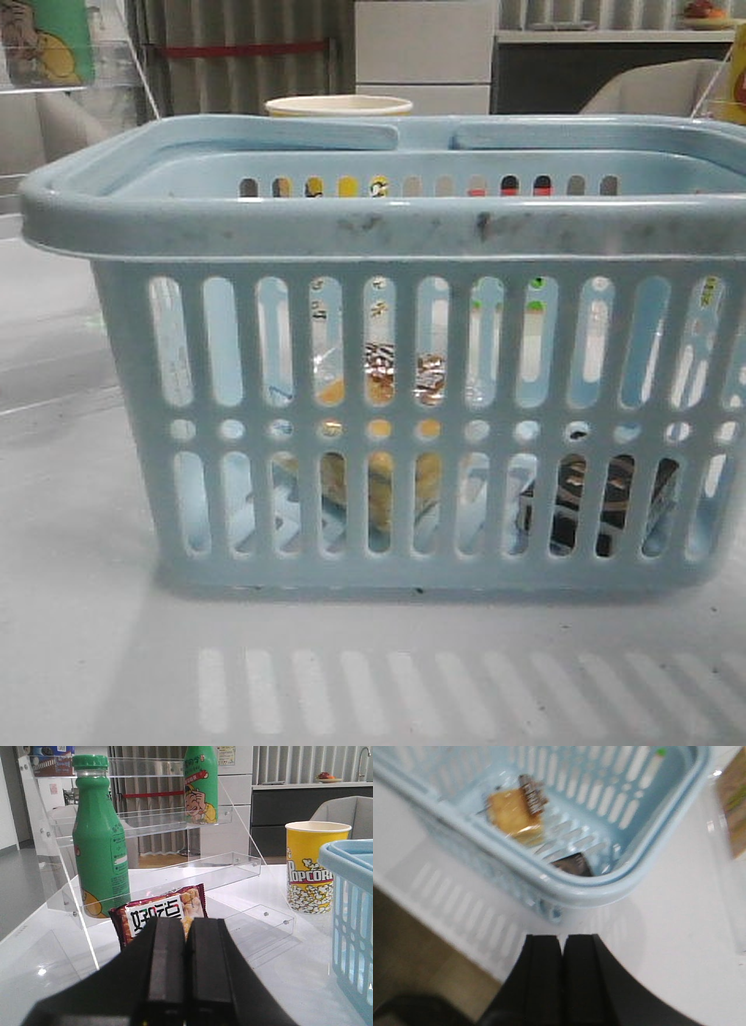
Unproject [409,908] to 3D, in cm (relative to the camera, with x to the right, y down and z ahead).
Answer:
(-19.5, 3.8, 38.0)

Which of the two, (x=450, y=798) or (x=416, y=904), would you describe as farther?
(x=450, y=798)

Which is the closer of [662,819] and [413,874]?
[662,819]

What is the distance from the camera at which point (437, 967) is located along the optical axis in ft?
3.565

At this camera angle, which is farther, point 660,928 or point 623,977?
point 660,928

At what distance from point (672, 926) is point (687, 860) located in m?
0.114

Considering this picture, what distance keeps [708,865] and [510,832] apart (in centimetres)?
30.1

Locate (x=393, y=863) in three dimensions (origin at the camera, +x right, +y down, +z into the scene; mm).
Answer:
(-230, -21, 405)

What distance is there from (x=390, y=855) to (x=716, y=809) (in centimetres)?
51.1

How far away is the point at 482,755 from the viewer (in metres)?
0.432

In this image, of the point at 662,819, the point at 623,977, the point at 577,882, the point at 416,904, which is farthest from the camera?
the point at 416,904

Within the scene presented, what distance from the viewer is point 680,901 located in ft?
1.346

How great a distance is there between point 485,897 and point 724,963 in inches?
12.86

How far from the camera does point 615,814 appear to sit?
1.352ft

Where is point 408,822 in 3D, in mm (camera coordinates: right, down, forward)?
(-225, -85, 435)

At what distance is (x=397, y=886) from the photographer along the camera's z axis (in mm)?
391

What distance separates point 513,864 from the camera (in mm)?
214

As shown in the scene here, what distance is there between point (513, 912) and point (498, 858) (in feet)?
0.586

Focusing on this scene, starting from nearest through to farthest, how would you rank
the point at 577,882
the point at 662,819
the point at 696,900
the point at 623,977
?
the point at 623,977, the point at 577,882, the point at 662,819, the point at 696,900

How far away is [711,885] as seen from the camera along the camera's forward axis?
42.6 centimetres

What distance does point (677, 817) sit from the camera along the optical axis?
23.5cm

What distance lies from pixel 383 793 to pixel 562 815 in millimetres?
284

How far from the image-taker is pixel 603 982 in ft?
0.270
